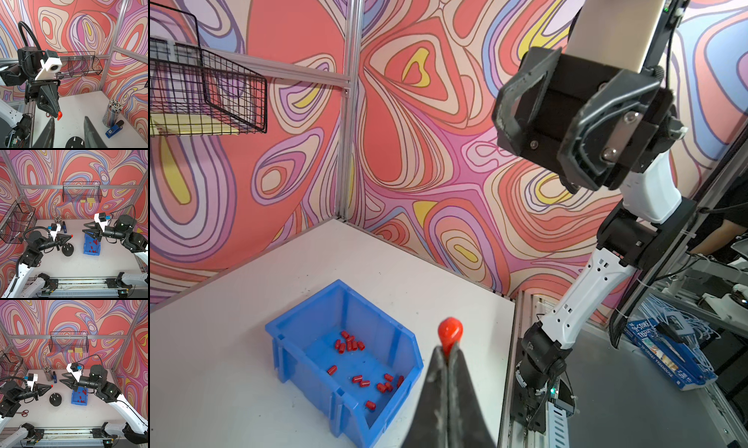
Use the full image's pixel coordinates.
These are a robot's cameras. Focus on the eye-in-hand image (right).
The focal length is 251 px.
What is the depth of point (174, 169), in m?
0.498
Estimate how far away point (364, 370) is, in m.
0.509
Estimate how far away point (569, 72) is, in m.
0.173
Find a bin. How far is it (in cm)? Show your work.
Pixel: (306, 376)
Endpoints: (282, 315), (401, 405)
Apparent span = √((401 - 282)² + (405 - 315)²) = 149 px
Physical span ≈ 25.5 cm
Distance = focal length × physical span / apparent span = 251 × 25.5 / 149 = 43.0 cm
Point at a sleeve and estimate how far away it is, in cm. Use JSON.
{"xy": [450, 333], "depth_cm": 9.6}
